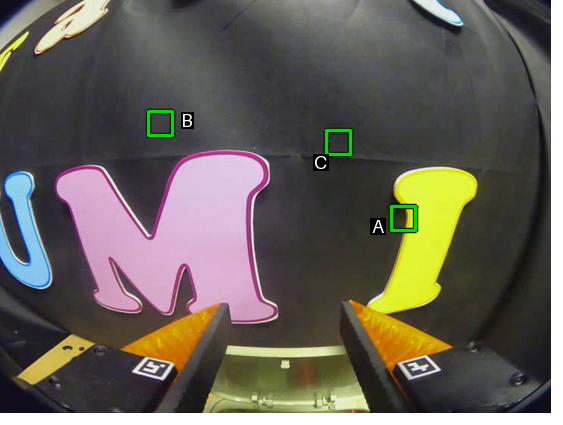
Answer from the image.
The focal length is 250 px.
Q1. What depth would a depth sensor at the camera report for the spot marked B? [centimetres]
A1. Somewhere near 26.6 centimeters.

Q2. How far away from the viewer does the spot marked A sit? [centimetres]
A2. I'd estimate 31.0 centimeters.

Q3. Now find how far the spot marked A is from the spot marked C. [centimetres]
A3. ~15.4 centimeters

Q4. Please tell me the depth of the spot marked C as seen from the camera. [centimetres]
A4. 28.0 centimeters or so.

